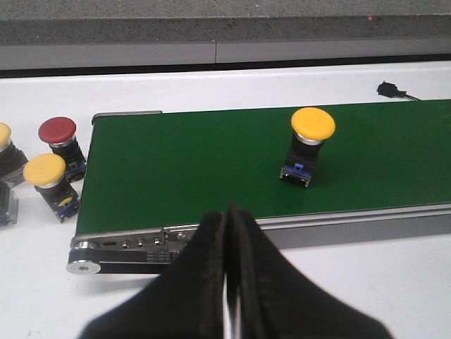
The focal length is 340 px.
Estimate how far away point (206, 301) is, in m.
0.066
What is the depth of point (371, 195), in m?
0.347
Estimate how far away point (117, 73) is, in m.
0.567
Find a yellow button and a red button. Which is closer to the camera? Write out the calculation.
Yellow button: at (312, 123), depth ~ 30.6 cm
Red button: at (57, 130), depth ~ 37.6 cm
Compare the depths: 30.6 < 37.6
Closer to the camera: yellow button
